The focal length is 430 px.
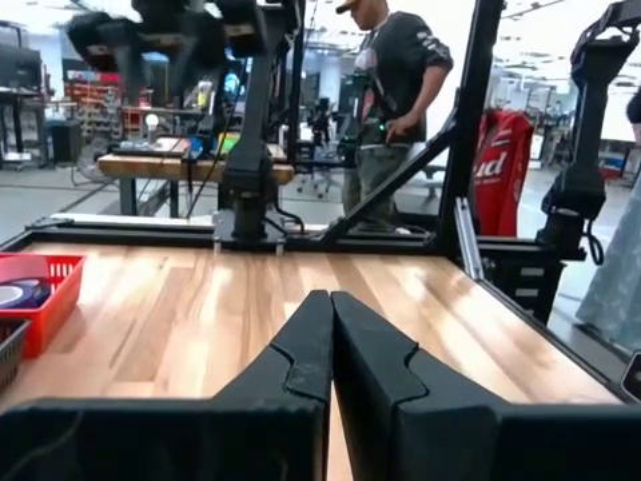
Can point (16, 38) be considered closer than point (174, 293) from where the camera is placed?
No

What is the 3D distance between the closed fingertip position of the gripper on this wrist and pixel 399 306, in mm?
509

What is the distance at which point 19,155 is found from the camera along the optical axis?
4434 millimetres

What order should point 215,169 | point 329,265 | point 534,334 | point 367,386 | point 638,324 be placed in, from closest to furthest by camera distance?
point 367,386, point 534,334, point 329,265, point 215,169, point 638,324

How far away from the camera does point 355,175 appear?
2.084 metres

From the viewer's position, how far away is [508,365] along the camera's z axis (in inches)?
19.08

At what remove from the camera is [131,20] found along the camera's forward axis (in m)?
0.408

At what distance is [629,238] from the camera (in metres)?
2.460

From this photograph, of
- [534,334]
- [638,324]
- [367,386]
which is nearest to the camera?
[367,386]

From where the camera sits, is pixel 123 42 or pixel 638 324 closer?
pixel 123 42

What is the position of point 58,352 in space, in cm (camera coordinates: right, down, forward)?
(-26.6, 11.3, 41.7)

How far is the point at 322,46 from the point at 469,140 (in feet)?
11.798

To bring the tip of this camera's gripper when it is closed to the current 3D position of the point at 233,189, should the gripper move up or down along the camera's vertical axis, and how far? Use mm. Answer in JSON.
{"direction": "up", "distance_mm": 109}

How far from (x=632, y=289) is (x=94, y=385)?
107.85 inches

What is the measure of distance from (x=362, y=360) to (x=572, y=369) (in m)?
0.508

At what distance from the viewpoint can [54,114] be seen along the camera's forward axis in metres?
4.406

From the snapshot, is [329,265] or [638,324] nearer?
[329,265]

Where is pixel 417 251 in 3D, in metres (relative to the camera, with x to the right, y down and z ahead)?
(0.179, 0.022, 0.823)

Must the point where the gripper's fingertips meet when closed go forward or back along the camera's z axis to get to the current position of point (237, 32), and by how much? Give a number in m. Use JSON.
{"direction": "forward", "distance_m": 0.306}

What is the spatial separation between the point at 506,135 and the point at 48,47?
4720 millimetres

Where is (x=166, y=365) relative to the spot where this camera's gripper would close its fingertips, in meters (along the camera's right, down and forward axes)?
(-0.156, 0.104, 0.308)

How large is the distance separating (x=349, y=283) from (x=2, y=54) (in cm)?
515.1

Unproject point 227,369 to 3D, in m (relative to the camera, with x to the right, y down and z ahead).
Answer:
(-0.093, 0.129, 0.424)

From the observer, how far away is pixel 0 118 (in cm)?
425.0

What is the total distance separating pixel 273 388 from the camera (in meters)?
0.061

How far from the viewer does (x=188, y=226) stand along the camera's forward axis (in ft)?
2.646

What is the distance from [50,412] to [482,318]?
61.2 cm
